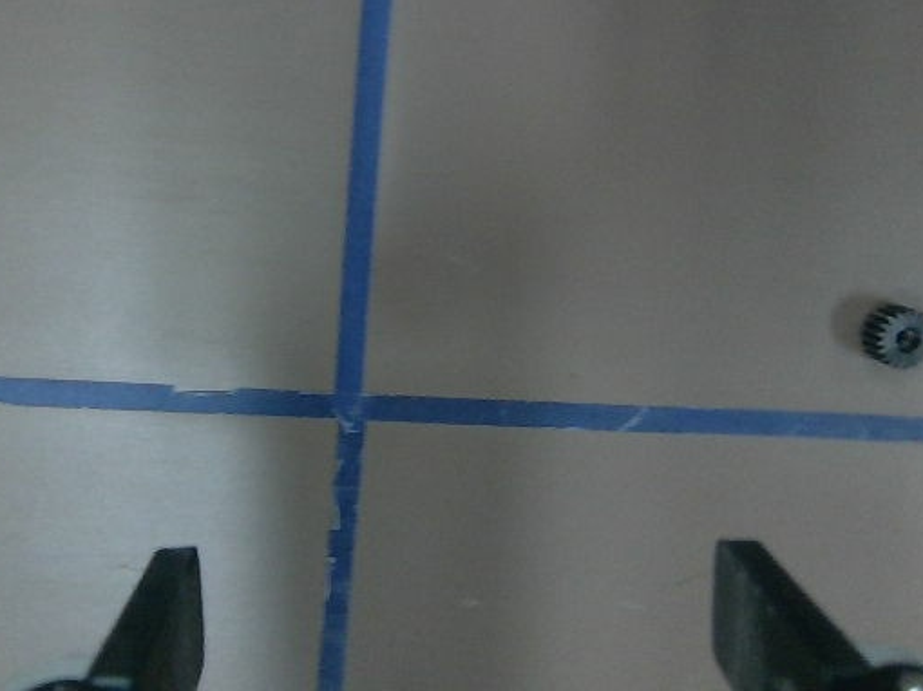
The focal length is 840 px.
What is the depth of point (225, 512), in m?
0.309
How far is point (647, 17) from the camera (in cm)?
28.7
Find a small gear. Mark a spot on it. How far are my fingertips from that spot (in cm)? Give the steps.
Where the fingertips would meet: pixel (451, 561), depth ~ 16.0 cm
Small gear: pixel (894, 333), depth ~ 30.2 cm
Forward = object depth - fingertip depth = 30.2 - 16.0 = 14.2 cm
Right of the fingertips ~ 17.1 cm
Down from the fingertips ~ -3.1 cm
Total distance = sqrt(forward**2 + right**2 + down**2) = sqrt(14.2**2 + 17.1**2 + (-3.1)**2) = 22.4 cm
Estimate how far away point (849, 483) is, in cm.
31.5
